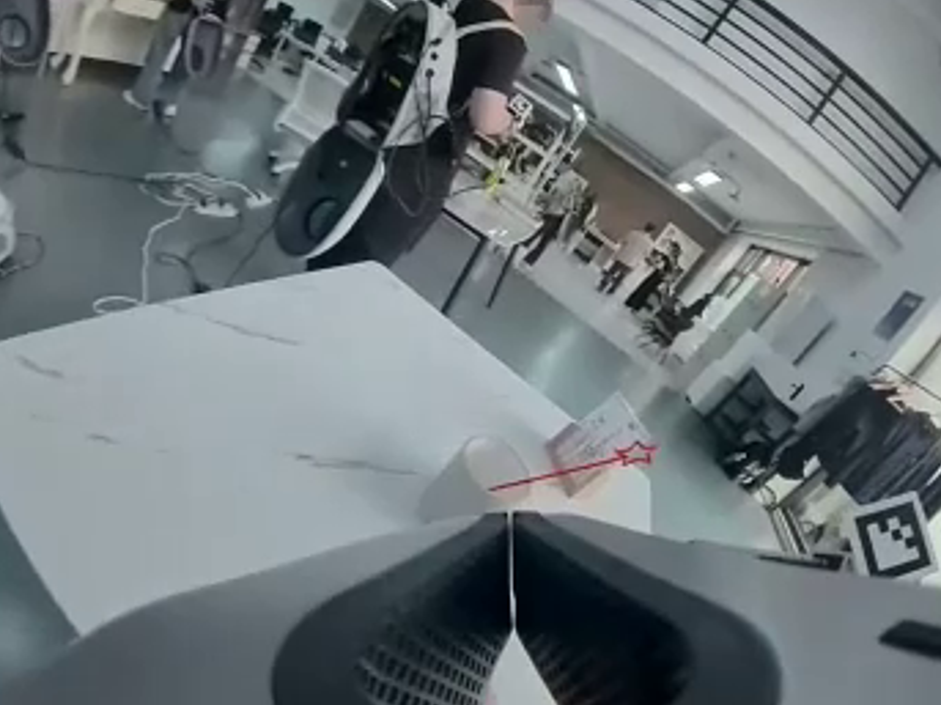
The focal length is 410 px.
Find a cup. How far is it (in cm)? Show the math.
Location: (481, 464)
Endpoints: (433, 482), (528, 469)
Size in pixels = sqrt((528 - 433)^2 + (482 - 469)^2) = 96 px
Actual size: about 10.3 cm
Depth = focal length * actual size / size in pixels = 410 * 10.3 / 96 = 44.0 cm
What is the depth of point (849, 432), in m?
2.263
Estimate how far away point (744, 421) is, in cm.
344.6
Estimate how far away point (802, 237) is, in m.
4.178
